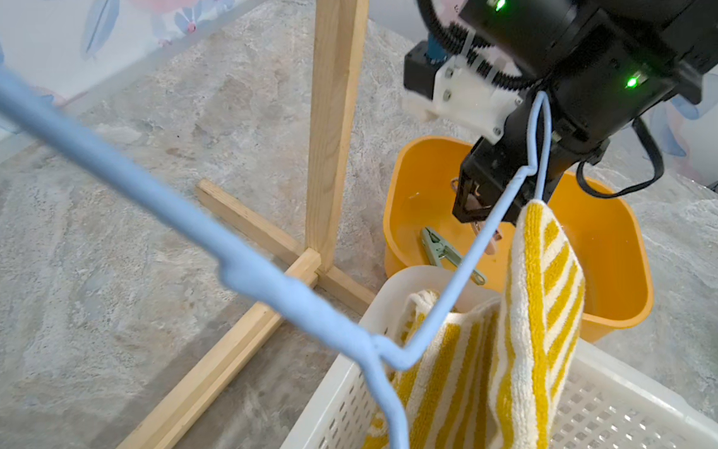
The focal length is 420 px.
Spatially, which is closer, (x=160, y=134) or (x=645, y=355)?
(x=645, y=355)

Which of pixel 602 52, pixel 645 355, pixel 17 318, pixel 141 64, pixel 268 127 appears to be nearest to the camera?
pixel 602 52

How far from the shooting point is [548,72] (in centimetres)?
21.6

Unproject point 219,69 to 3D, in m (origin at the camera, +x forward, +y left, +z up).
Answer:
(0.555, 0.168, 0.177)

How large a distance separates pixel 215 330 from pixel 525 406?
0.864 ft

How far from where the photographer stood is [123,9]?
526 millimetres

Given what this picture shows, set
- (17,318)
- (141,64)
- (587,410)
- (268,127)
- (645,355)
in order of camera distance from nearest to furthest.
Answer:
(587,410)
(17,318)
(645,355)
(268,127)
(141,64)

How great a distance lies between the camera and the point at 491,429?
179 mm

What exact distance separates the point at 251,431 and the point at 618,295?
1.108 feet

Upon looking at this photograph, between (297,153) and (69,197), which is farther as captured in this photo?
(297,153)

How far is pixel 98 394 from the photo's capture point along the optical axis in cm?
31.8

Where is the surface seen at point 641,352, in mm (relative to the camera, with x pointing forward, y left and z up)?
(389, -283, -120)

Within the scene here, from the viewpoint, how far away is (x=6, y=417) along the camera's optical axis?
0.304 metres

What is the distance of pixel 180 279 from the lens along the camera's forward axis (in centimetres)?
37.9

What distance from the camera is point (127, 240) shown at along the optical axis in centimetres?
39.6

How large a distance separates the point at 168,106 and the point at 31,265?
8.24 inches

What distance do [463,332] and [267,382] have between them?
179 mm

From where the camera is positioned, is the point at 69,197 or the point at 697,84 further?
the point at 69,197

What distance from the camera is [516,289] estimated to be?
0.199 metres

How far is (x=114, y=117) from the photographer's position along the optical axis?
0.482 meters

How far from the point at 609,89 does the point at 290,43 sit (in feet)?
1.615

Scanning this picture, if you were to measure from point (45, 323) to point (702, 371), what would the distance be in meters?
0.587

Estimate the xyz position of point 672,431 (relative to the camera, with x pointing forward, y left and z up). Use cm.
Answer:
(24.6, -20.2, -12.5)
